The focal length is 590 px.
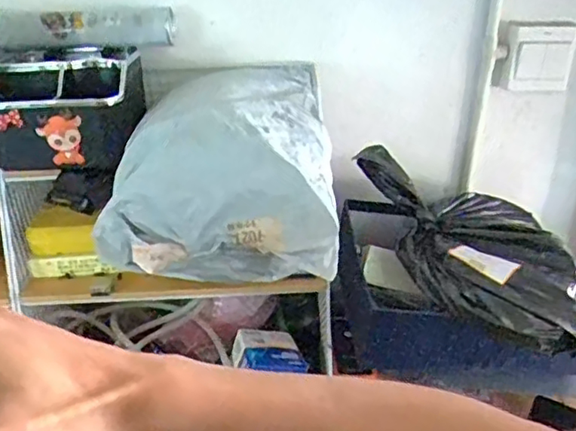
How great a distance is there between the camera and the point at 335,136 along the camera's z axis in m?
1.00

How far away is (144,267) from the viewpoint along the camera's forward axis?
0.58 metres

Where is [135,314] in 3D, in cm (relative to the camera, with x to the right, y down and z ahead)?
(-24.7, 16.0, 95.7)

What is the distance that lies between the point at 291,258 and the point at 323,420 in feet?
0.88

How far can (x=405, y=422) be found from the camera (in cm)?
31.5

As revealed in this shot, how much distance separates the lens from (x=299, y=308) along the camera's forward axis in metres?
0.90

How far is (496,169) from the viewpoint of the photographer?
89.1cm

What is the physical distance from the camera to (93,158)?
674 mm

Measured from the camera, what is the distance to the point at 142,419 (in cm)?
28.0

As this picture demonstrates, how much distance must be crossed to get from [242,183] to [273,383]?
29.3 centimetres

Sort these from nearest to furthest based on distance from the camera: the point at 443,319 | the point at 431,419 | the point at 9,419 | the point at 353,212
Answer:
the point at 9,419
the point at 431,419
the point at 443,319
the point at 353,212

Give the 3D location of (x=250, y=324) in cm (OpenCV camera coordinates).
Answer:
(-5.7, 16.6, 90.4)

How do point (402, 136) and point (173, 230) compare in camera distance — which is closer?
point (173, 230)

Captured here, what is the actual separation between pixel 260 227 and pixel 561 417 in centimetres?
51.8

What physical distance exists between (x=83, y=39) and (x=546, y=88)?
643 millimetres

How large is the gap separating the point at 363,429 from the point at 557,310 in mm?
417

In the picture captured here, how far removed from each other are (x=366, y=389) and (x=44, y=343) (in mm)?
173

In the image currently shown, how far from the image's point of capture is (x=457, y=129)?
916mm

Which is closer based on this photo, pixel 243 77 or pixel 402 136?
pixel 243 77

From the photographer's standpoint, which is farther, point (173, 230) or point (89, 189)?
point (89, 189)

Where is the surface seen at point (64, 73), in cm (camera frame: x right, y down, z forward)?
(-25.9, -16.5, 68.5)

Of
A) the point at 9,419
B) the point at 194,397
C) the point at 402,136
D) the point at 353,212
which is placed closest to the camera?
the point at 9,419

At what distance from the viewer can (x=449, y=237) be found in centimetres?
75.8
